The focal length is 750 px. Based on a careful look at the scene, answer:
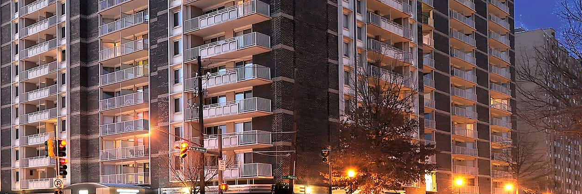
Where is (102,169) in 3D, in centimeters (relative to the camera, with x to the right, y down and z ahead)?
(-1814, 702, 7036)

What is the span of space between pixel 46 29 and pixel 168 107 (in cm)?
2137

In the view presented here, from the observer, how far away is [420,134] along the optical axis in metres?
75.3

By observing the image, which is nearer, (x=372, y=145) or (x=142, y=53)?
(x=372, y=145)

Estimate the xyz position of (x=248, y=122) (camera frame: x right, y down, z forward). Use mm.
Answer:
(-3395, 2044, 59589)

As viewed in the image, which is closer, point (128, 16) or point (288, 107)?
point (288, 107)

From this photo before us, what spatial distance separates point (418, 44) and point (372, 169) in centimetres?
2683

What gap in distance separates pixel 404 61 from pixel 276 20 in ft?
57.0

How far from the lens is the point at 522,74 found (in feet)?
145

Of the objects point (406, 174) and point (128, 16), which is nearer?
point (406, 174)

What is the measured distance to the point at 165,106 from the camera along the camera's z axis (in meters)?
63.1

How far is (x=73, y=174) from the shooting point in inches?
2852

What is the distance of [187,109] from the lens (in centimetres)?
6083

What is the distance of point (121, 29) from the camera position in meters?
67.9

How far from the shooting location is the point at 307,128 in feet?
199

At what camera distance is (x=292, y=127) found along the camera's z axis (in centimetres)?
5876

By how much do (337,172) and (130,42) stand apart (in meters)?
25.7

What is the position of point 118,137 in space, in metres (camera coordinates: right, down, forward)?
(-16.45, 3.88, 69.95)

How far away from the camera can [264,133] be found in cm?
5740

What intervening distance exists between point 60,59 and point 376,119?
1435 inches

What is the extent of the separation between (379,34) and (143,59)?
22.5 metres
